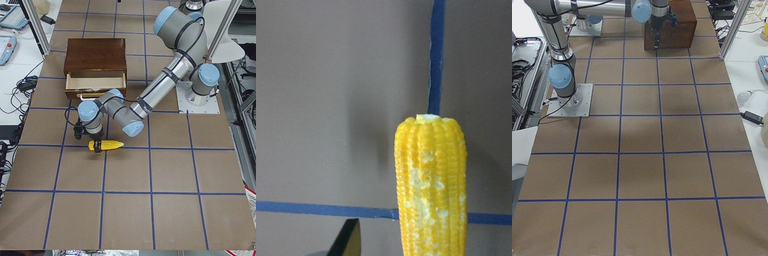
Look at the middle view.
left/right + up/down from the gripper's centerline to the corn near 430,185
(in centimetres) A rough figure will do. Left 0cm, up 2cm.
